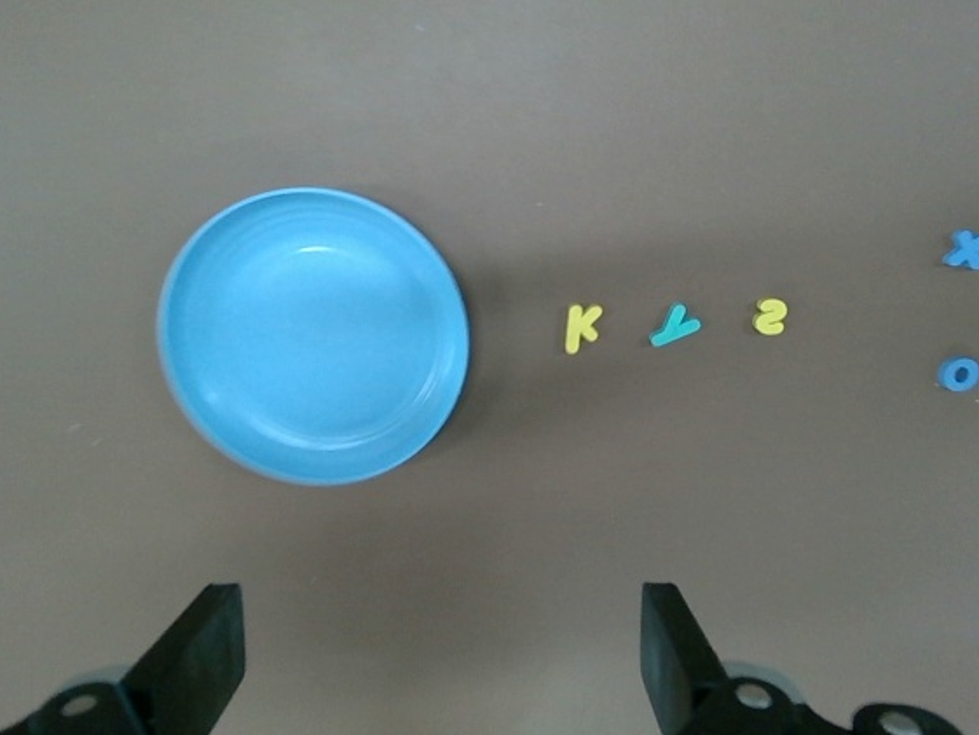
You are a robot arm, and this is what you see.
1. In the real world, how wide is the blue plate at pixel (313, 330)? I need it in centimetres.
19.7 centimetres
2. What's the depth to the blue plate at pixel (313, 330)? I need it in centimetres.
45.2 centimetres
